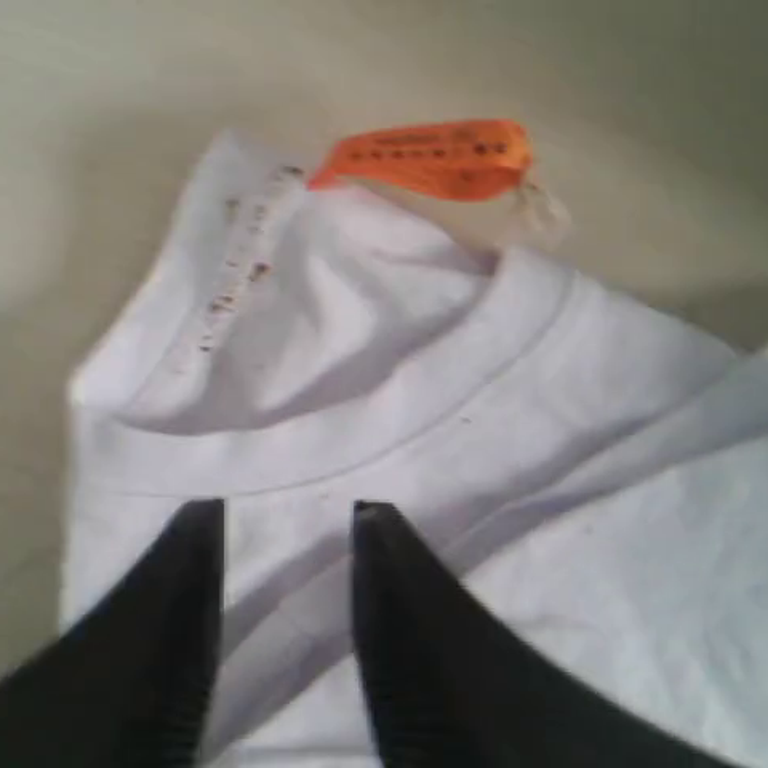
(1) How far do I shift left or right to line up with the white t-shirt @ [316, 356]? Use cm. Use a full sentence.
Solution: The sideways correction needed to align the end effector with the white t-shirt is 0.6 cm to the right.
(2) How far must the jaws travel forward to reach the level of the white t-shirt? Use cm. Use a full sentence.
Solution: The approach-axis offset between the TCP and the white t-shirt is 9.7 cm.
